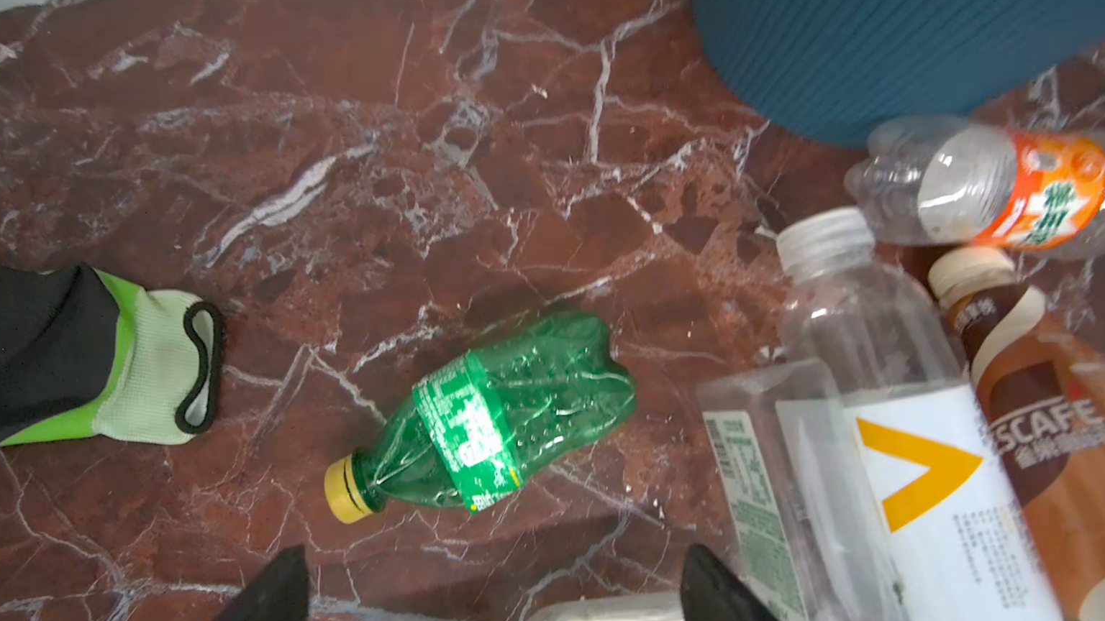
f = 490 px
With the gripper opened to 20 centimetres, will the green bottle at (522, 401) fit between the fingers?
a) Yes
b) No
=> a
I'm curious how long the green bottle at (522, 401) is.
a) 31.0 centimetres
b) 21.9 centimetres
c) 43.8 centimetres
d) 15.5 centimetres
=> d
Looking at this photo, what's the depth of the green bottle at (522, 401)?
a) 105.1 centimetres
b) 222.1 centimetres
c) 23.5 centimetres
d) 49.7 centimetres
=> c
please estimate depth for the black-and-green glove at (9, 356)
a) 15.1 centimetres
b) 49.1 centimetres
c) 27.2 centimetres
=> c
